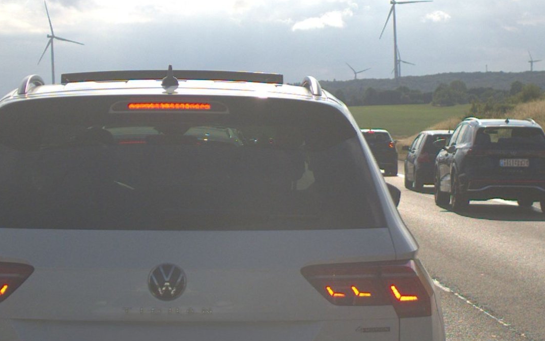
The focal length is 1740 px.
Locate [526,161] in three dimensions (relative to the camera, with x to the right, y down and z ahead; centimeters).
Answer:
(435, -15, 3015)

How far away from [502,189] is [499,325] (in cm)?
1694

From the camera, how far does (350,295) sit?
5.13m

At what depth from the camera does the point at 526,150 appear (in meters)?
30.1

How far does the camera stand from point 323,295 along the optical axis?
5103 millimetres

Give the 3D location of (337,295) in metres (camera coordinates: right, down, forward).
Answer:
(0.19, 0.37, 5.15)

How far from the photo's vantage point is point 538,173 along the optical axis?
3004cm

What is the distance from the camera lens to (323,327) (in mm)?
5071

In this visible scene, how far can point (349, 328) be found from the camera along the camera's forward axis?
506cm

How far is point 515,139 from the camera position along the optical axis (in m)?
30.1

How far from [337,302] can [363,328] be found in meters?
0.11

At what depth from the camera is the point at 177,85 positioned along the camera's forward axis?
6563 millimetres

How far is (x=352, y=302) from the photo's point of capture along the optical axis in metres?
5.16

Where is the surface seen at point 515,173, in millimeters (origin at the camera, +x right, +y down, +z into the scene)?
(4139, 41, 30013)

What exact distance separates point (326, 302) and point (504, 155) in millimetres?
25171

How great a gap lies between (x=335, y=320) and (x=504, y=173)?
83.1ft

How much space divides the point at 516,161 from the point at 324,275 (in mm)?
25459
